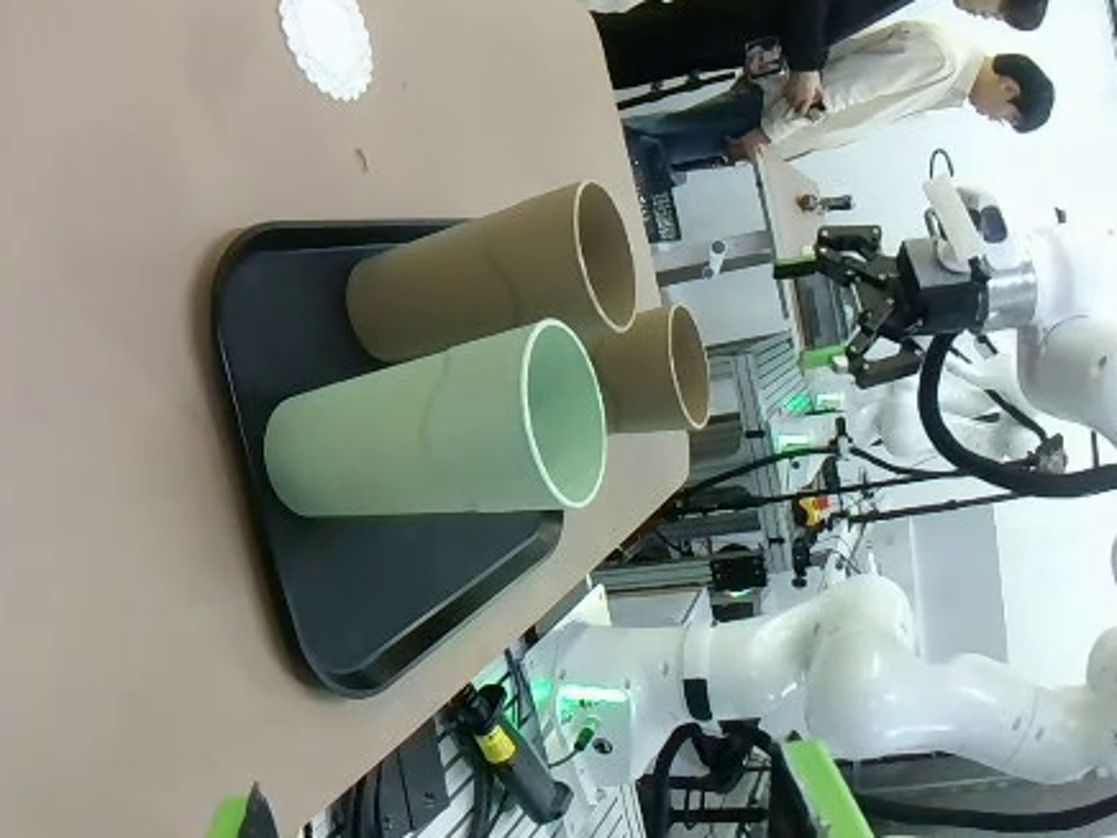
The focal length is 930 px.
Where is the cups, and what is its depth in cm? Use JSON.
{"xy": [431, 426], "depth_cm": 40.7}
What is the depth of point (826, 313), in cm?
204.4
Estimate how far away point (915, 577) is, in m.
2.241
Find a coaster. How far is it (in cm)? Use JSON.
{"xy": [329, 32], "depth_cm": 54.7}
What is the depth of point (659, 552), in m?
2.351
